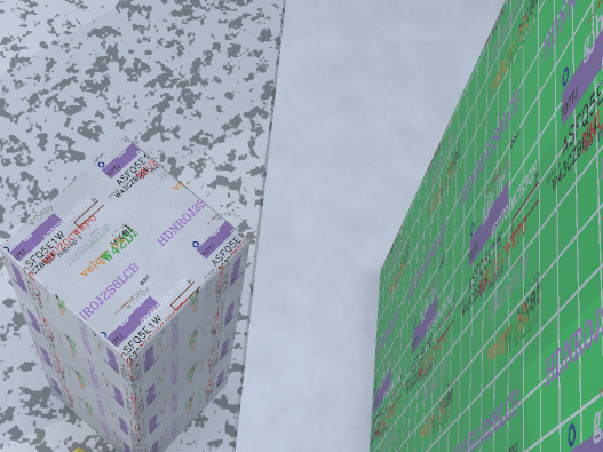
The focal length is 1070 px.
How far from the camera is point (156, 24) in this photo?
73.8 cm

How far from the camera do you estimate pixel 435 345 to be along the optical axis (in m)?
1.13

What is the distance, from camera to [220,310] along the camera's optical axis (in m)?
0.49

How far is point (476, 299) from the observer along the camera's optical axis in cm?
97.3

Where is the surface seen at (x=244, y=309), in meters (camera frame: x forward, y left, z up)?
(0.658, 0.035, -0.051)

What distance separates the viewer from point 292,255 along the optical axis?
161.1cm

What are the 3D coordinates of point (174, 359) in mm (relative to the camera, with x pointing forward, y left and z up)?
(481, 57, -60)

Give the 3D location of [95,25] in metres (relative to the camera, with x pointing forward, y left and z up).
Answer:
(0.732, 0.139, 0.135)

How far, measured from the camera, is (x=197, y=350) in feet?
1.66

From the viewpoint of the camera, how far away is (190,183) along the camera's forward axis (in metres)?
0.69

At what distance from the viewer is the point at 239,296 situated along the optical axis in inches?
19.83

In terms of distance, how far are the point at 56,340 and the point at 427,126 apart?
1.30 m

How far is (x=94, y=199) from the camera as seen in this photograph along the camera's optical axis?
44.6cm
